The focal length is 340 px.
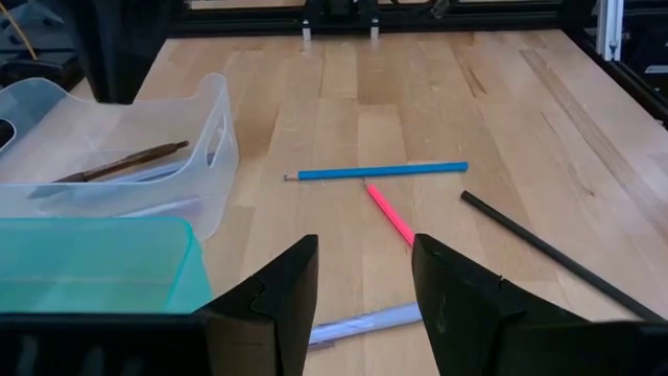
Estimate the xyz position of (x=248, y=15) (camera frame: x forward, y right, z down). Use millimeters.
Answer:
(562, -148, -295)

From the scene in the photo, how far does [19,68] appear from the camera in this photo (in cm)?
42.7

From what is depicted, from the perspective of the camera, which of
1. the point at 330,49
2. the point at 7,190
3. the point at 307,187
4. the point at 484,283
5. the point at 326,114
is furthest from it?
the point at 330,49

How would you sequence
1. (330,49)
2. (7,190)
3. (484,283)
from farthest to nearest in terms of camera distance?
(330,49)
(7,190)
(484,283)

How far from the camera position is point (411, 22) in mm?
522

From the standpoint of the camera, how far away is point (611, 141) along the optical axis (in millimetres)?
343

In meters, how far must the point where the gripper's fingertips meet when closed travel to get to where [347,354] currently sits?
0.129

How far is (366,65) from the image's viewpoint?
1.526 ft

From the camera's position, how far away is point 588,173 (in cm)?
31.2

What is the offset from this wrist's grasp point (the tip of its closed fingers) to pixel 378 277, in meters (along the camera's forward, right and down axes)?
(0.136, 0.020, 0.043)

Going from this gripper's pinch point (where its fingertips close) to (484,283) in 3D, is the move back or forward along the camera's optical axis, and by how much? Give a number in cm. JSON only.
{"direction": "back", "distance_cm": 3.9}

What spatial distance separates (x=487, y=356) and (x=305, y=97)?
0.385 meters

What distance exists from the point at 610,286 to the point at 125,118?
44.6 cm

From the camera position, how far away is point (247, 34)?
54.1cm

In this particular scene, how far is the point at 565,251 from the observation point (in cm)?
25.6

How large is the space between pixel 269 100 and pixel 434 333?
14.57 inches

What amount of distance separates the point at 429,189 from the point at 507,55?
299mm

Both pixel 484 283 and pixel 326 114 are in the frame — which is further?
pixel 326 114

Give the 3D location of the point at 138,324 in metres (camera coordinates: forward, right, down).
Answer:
(0.035, -0.021, 0.014)

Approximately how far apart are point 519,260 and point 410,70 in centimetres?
29.4

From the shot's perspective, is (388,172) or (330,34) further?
(330,34)

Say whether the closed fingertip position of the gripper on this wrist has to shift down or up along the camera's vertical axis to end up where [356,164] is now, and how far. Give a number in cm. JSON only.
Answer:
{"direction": "up", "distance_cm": 4.5}

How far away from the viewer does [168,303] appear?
0.558 feet

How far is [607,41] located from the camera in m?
0.450

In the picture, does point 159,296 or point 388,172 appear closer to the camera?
point 159,296

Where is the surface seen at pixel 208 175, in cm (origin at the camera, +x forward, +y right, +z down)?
(25.2, -9.6, -1.2)

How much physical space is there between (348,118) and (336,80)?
8.5 centimetres
